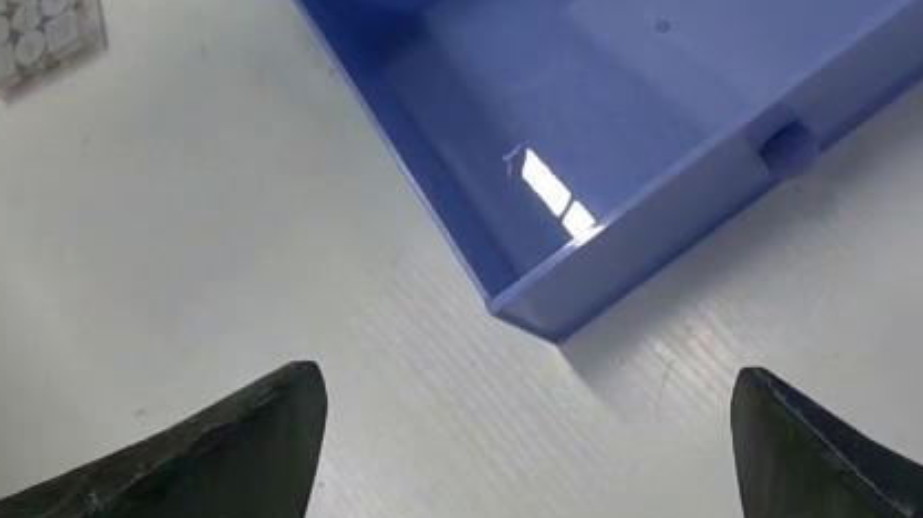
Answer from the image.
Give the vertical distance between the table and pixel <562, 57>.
0.0 cm

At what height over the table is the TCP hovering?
18.7 cm

